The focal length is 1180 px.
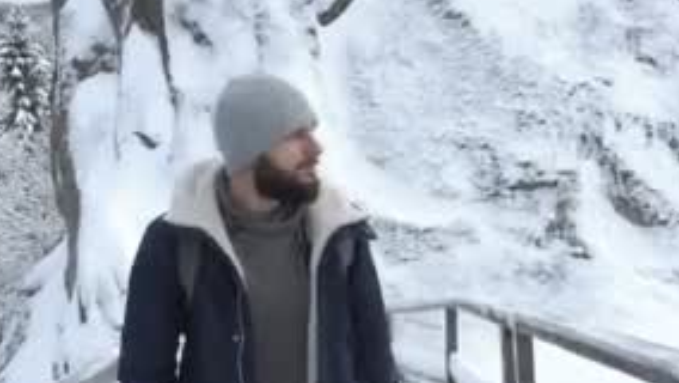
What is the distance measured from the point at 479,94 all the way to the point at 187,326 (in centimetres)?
1365

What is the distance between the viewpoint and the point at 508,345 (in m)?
4.47

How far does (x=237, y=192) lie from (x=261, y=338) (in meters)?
0.34

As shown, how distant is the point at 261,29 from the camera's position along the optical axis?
16386 millimetres

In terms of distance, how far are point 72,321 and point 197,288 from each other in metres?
16.3

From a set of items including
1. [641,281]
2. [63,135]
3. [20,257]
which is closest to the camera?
[641,281]

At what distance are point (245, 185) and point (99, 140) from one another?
1698 cm

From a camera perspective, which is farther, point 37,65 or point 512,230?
point 37,65

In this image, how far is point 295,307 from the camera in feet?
8.96

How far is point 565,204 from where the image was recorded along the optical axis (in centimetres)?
1525

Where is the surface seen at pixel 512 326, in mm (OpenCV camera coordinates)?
(633, 496, 4337)

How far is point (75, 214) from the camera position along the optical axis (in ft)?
66.9

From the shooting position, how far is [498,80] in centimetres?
1612

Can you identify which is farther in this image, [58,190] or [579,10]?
[58,190]

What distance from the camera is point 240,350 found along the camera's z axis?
2632 millimetres

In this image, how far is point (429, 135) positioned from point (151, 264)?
13301 mm

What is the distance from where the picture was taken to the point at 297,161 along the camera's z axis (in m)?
2.65

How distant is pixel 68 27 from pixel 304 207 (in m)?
19.5

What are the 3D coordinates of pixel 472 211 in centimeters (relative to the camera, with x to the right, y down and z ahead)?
(169, 27, 1522)

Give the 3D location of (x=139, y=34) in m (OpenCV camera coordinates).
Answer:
(-3.13, -2.45, 18.41)

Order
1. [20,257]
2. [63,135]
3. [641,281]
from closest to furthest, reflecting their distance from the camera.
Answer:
[641,281] < [63,135] < [20,257]

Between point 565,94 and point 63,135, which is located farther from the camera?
point 63,135

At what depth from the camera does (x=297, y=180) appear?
104 inches
